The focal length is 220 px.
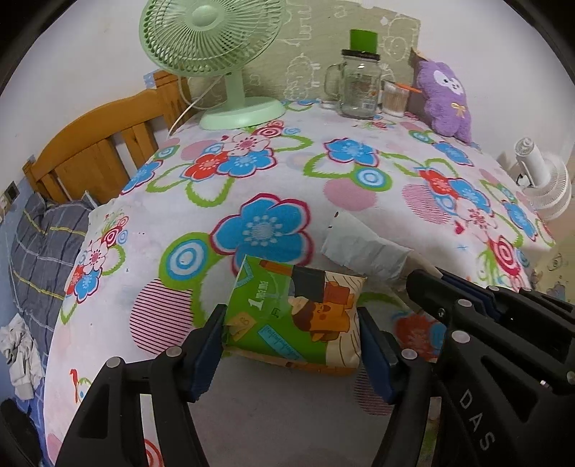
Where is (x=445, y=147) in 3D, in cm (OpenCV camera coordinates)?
(28.7, -19.3, 30.1)

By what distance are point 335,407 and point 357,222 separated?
0.116 metres

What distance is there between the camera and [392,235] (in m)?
0.172

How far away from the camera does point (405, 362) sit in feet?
0.213

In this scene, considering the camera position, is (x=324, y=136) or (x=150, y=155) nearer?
(x=324, y=136)

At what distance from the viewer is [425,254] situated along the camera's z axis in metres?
0.158

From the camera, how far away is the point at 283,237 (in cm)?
17.4

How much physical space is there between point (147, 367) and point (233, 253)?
0.364 ft

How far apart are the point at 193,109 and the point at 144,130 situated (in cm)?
15.7

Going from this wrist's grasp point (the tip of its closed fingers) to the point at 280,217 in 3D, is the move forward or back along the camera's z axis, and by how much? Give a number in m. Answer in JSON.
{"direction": "forward", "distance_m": 0.057}

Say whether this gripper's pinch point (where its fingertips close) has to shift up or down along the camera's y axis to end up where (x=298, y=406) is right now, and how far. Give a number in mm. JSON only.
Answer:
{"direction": "down", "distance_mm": 51}

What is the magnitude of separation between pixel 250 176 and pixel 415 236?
0.579ft

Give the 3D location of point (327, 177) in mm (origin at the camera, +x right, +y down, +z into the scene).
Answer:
(39, -78, 223)

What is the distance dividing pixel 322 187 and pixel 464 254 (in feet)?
0.504

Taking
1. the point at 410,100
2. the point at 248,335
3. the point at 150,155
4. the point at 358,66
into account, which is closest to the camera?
the point at 248,335

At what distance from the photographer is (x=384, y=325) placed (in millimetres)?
127

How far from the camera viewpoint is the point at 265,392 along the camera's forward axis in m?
0.106

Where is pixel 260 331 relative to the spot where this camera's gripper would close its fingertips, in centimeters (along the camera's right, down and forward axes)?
(-1.4, 0.2, -3.3)

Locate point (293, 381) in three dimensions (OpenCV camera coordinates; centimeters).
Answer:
(0.2, 7.3, 11.0)

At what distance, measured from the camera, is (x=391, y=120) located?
36.1 cm

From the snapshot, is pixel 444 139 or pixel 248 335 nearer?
pixel 248 335

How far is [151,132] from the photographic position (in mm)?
459

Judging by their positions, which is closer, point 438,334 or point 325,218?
point 438,334

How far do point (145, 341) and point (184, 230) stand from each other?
0.103m

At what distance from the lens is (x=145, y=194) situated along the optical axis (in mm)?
225

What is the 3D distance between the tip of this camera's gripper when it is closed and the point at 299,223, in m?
0.078

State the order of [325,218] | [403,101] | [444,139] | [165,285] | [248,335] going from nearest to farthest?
1. [248,335]
2. [165,285]
3. [325,218]
4. [444,139]
5. [403,101]
